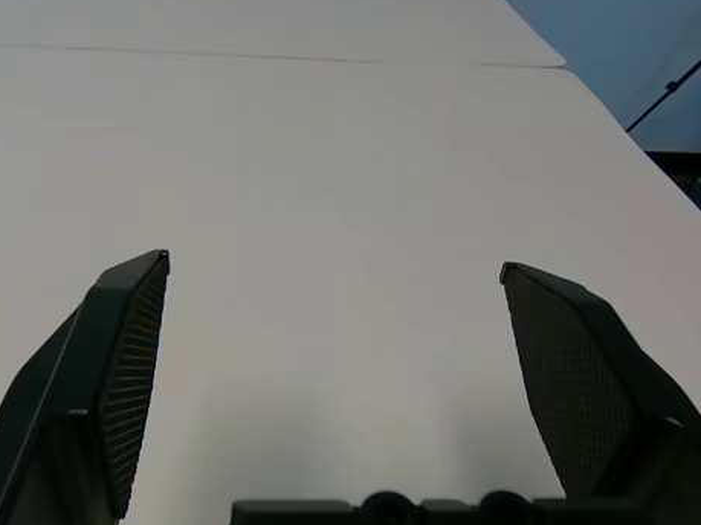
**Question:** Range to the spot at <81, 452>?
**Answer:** Close to 8.0 centimeters.

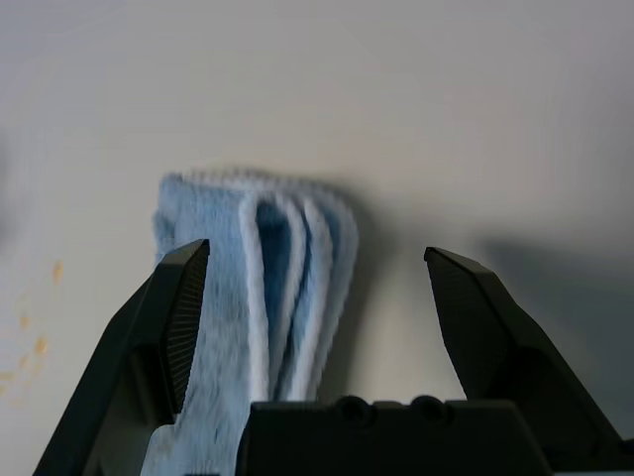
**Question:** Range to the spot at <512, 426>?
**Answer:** Close to 6.2 centimeters.

